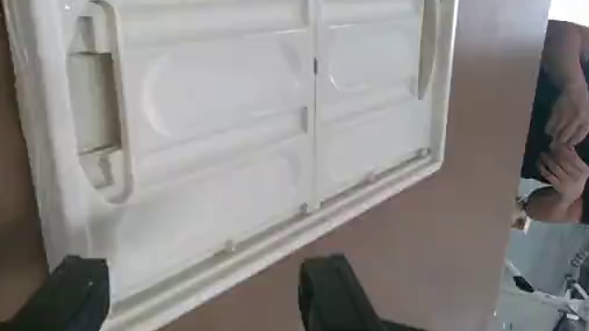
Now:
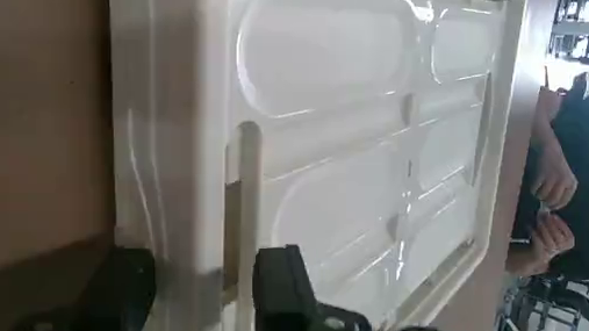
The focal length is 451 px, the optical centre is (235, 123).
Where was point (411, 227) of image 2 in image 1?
[329, 122]
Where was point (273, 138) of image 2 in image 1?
[130, 17]
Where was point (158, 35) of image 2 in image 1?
out of view
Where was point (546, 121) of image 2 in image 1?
[576, 58]
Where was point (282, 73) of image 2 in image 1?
out of view
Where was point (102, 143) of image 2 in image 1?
out of view
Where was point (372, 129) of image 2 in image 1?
[255, 24]
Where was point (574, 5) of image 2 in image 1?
out of view
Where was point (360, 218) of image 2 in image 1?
[253, 103]
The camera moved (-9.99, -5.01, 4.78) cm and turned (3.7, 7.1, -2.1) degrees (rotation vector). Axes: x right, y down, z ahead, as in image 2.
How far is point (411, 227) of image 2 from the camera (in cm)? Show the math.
Match in image 1: (329, 122)
Lens distortion: small
Corrected for the turn = (329, 122) rotated by (-3.7, -7.1, 2.1) degrees = (271, 153)
Disparity in x = 271 - 411 = -140 px
Pixels from centre = 271 - 235 = 36 px
Depth = (focal length · move right - pixels from centre · move ahead) / disparity = (451 · (-9.99) - 36 · 4.78) / (-140) = (-4505.49 - 172.08) / (-140) = -4677.57 / (-140) = 33.4 cm
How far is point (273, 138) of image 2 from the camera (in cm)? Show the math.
Match in image 1: (130, 17)
Lens distortion: small
Corrected for the turn = (130, 17) rotated by (-3.7, -7.1, 2.1) degrees = (74, 39)
Disparity in x = 74 - 273 = -199 px
Pixels from centre = 74 - 235 = -161 px
Depth = (focal length · move right - pixels from centre · move ahead) / disparity = (451 · (-9.99) - (-161) · 4.78) / (-199) = (-4505.49 - (-769.58)) / (-199) = -3735.91 / (-199) = 18.8 cm
